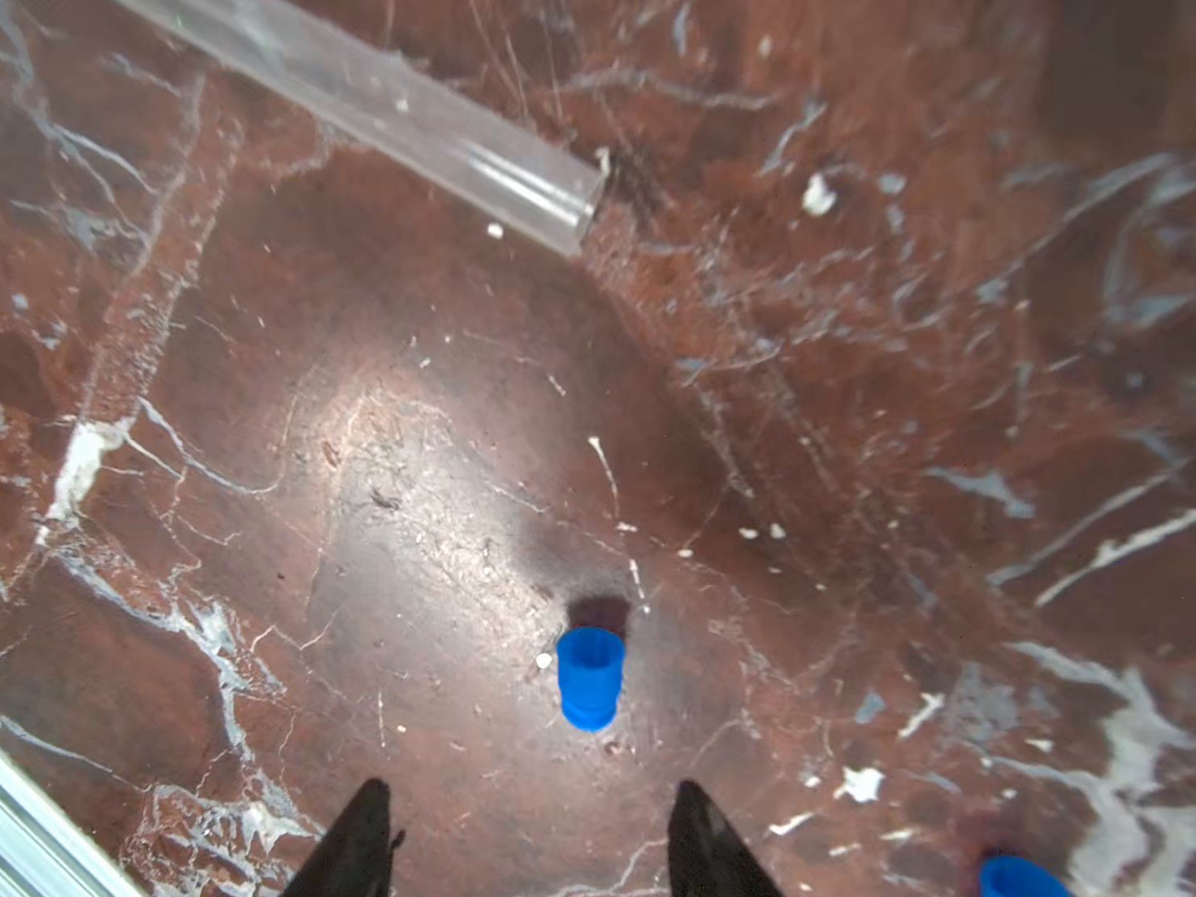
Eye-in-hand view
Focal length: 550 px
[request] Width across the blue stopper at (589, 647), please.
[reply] 0.015 m
